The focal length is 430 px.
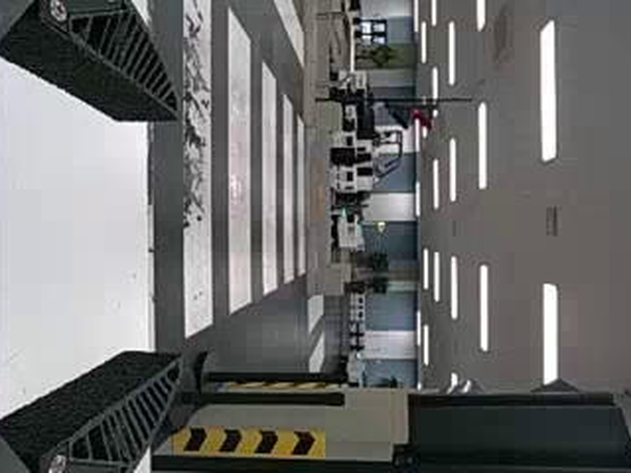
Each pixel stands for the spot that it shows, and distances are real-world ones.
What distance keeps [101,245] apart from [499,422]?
1.401 m

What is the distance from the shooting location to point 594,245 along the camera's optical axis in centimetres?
305.0

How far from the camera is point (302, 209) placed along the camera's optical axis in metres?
6.188

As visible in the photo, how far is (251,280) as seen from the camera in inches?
143.77

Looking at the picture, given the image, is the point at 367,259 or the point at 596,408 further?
the point at 367,259

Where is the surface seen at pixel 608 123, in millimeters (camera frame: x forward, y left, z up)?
(2870, -2057, 798)

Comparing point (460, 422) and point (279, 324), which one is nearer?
point (460, 422)

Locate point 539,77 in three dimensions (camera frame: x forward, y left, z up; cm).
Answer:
(409.1, -221.7, 157.5)

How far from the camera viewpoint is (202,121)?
8.728ft

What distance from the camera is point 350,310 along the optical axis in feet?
40.599

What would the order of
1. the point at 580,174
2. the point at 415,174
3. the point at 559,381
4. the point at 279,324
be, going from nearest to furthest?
the point at 559,381 → the point at 580,174 → the point at 279,324 → the point at 415,174

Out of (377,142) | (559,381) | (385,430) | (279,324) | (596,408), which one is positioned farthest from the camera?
(377,142)

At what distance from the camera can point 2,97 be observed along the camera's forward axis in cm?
36.3

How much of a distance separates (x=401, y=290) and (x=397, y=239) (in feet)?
4.812

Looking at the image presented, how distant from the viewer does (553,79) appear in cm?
373.6

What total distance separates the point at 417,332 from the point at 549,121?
903.2 centimetres

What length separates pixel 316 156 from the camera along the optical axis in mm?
7145

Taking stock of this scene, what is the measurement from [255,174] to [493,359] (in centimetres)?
408.1

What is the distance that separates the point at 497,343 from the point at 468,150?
10.765 ft

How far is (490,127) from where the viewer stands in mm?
5822

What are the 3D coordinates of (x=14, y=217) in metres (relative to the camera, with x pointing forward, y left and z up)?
(0.374, 0.254, 0.016)

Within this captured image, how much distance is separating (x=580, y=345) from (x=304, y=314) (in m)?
3.781

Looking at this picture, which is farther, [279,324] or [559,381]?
[279,324]
